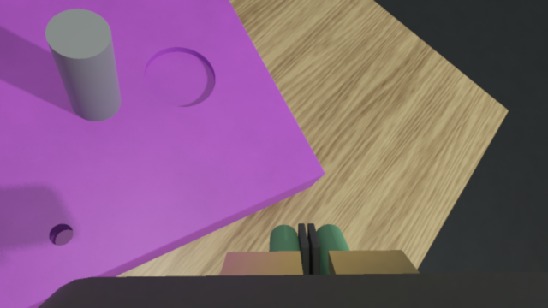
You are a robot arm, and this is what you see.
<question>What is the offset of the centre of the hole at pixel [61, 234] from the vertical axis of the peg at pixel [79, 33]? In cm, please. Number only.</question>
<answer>8</answer>
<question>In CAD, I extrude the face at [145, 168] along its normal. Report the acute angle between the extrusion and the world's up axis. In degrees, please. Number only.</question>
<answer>0</answer>
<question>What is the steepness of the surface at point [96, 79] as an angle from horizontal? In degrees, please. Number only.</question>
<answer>90</answer>
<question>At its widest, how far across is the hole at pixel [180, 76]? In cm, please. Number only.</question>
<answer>5</answer>
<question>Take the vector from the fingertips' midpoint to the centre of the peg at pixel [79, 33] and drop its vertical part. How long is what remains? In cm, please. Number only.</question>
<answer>15</answer>
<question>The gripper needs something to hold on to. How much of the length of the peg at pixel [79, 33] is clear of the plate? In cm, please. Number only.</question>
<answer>7</answer>
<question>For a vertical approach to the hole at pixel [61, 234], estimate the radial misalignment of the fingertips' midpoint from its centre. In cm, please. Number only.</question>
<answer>11</answer>
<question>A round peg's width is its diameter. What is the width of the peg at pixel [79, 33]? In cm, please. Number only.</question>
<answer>3</answer>
